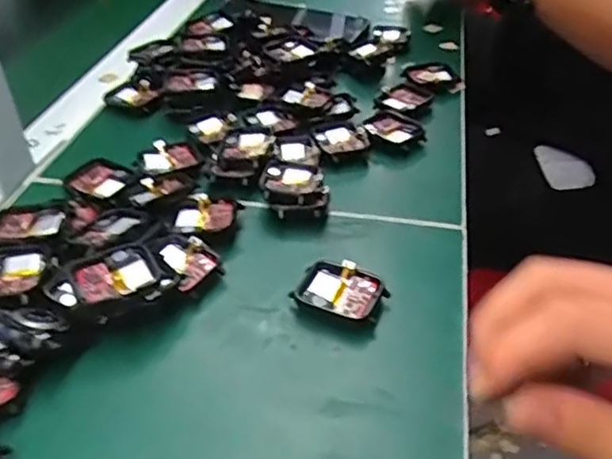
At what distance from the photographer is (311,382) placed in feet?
0.976

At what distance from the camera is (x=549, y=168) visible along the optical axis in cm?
73.7

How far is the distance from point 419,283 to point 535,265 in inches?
4.47

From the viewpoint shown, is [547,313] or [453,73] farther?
[453,73]

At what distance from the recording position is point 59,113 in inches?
20.12

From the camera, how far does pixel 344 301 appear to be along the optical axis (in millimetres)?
329

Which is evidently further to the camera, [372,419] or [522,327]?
[372,419]

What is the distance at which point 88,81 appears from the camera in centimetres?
55.6

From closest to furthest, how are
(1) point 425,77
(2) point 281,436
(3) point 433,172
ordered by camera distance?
(2) point 281,436 → (3) point 433,172 → (1) point 425,77

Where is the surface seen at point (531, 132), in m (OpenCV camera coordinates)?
(0.268, -0.115, 0.731)

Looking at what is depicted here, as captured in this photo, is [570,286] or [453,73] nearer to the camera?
[570,286]

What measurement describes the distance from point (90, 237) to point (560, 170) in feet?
1.888

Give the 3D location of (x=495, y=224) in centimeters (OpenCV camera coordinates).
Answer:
(25.9, -0.7, 83.8)

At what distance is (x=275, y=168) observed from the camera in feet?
1.347

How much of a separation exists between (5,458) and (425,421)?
0.602ft

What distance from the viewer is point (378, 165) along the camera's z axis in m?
0.446

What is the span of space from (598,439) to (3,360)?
0.834ft

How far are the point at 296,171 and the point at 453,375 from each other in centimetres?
17.7

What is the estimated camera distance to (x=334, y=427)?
278 mm

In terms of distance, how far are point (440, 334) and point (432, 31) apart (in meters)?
0.441

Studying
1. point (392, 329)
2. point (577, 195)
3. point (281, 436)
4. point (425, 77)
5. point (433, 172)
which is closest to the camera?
point (281, 436)

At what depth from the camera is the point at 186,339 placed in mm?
320

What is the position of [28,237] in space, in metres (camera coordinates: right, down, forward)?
(-0.159, 0.005, 0.352)
